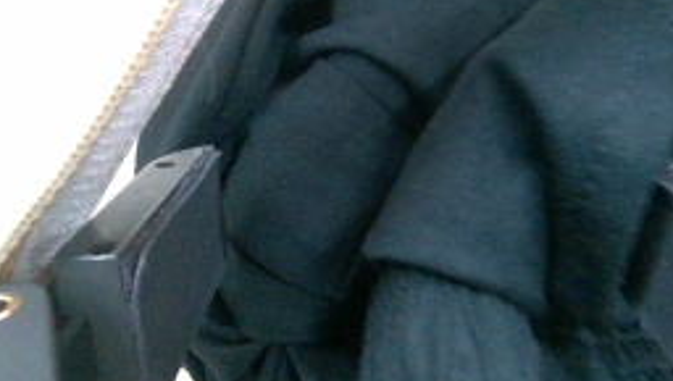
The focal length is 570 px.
- Give me the depth of the black garment at (x=537, y=40).
- 7.8 cm
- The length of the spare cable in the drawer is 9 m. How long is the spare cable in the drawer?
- The spare cable in the drawer is 9 m long.
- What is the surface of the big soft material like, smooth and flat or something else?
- Bunched up with folds and creases
- Which is at less depth: the spot at (x=421, y=106) or the spot at (x=72, y=256)?
- The spot at (x=72, y=256)
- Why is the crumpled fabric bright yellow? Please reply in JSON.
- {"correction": "The crumpled fabric is not bright yellow; it is a very dark colour, close to black."}
- What's the camera depth reading for the spot at (x=61, y=279)?
- 6.5 cm
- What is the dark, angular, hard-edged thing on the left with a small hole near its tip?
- A gripper finger
